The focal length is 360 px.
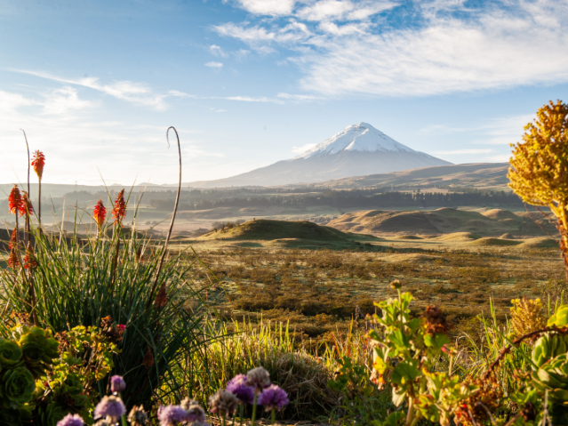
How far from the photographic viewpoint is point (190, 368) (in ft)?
9.34

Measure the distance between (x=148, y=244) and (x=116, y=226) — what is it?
1.50 ft

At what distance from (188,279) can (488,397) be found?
2.25 meters

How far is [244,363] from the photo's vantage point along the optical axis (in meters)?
3.19

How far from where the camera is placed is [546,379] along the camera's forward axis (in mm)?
1377

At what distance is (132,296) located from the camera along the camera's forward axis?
2429 millimetres

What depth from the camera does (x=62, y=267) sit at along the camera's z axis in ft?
7.98

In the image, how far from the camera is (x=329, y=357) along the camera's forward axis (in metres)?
3.54

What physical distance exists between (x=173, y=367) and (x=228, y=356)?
59cm

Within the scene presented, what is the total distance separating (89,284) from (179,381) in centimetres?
109

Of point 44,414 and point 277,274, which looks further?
point 277,274

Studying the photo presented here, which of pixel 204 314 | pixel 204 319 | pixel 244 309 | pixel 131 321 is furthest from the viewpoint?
pixel 244 309

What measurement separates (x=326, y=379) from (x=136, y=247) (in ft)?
6.42

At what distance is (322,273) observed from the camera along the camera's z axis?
22525 mm

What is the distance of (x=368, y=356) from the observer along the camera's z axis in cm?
318

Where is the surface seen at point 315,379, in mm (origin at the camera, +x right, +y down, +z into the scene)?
(272, 1454, 3147)

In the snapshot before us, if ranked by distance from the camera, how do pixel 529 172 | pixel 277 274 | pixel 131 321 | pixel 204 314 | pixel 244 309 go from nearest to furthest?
pixel 529 172 → pixel 131 321 → pixel 204 314 → pixel 244 309 → pixel 277 274

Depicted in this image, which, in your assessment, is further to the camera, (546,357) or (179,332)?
(179,332)

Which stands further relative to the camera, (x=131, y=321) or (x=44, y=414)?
(x=131, y=321)

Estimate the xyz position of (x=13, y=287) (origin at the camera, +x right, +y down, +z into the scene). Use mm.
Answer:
(-1916, 532, 2559)

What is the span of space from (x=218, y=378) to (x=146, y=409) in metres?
0.80

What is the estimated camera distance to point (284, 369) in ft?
10.6

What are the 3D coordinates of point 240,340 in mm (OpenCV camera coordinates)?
(-447, 1306, 3697)
